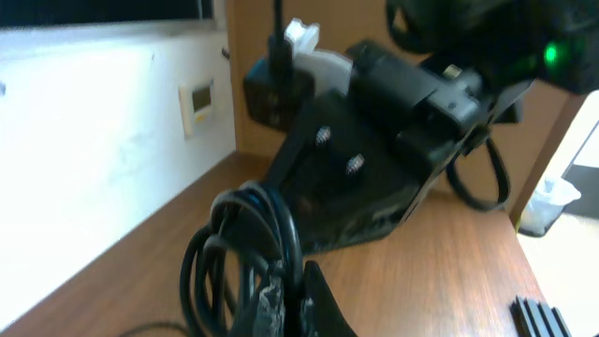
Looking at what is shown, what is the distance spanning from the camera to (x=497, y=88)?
16.7 centimetres

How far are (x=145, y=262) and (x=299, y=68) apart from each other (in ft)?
1.784

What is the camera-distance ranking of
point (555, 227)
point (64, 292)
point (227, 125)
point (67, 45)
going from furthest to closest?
point (555, 227) → point (227, 125) → point (64, 292) → point (67, 45)

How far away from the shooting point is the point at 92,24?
0.531 meters

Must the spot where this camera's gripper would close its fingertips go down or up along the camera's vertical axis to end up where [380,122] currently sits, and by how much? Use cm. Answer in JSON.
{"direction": "up", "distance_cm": 5.5}

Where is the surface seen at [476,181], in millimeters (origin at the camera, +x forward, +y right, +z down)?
(801, 469, 32)

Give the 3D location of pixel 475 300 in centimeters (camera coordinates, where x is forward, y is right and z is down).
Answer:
(52.6, 30.7, 23.0)

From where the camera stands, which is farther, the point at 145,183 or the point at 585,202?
the point at 585,202

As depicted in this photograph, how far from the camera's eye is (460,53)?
0.560ft

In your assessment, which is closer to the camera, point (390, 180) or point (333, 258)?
point (390, 180)

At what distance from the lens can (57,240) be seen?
1.642 feet

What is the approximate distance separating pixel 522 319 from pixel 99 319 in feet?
2.194

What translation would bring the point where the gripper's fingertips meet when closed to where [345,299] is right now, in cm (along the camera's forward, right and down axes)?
(42.4, 7.9, 18.9)

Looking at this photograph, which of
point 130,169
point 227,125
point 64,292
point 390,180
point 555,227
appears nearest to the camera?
point 390,180

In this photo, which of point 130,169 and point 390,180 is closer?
point 390,180

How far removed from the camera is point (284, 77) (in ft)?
0.598

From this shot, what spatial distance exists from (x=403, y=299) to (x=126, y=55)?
26.30 inches

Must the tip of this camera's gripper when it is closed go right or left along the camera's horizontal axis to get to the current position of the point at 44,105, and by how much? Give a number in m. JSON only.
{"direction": "left", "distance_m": 0.379}

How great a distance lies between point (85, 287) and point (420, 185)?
1.991 feet

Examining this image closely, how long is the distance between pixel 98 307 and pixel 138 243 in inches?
5.85

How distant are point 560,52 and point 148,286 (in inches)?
23.80

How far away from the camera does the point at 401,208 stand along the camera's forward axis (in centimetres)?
13.6

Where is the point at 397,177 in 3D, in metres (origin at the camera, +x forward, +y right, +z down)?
(0.127, 0.041, 0.003)

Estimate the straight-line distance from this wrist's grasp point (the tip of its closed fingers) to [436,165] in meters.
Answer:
0.067

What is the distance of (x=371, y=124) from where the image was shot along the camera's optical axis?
140mm

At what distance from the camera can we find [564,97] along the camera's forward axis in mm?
648

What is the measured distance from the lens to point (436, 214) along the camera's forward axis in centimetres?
74.7
